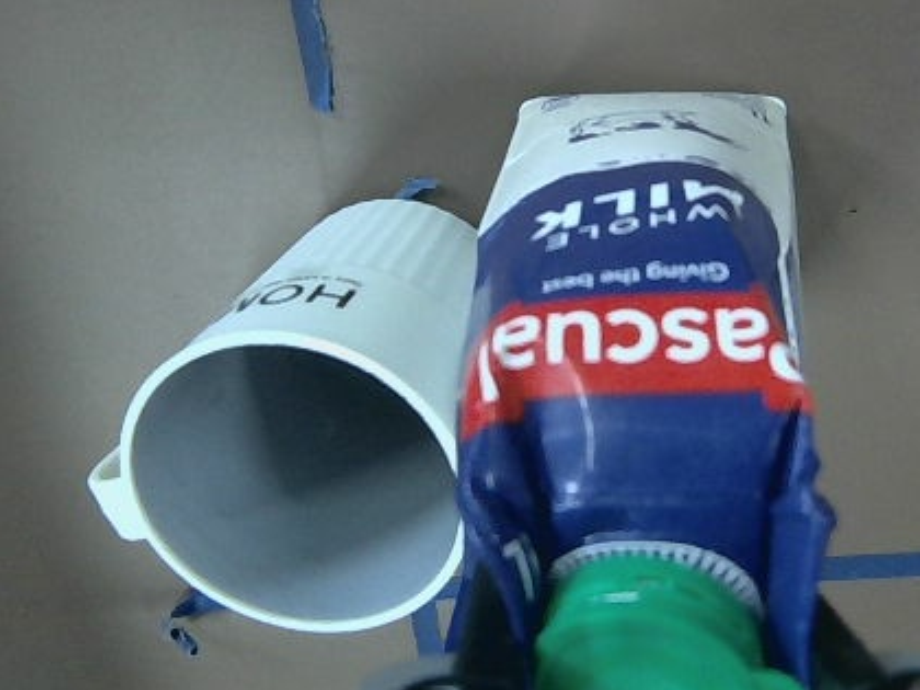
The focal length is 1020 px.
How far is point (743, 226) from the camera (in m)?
0.179
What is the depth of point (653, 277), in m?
0.160
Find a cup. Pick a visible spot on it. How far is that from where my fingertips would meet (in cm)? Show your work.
Where the fingertips would meet: at (638, 607), depth ≈ 16.0 cm
Cup: at (283, 461), depth ≈ 28.5 cm
Ahead = object depth - fingertip depth = 28.5 - 16.0 = 12.5 cm
Right of the fingertips ≈ -9.0 cm
Down from the fingertips ≈ 0.4 cm
Total distance = sqrt(ahead^2 + right^2 + down^2) = sqrt(12.5^2 + (-9.0)^2 + 0.4^2) = 15.4 cm
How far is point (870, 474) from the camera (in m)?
0.333
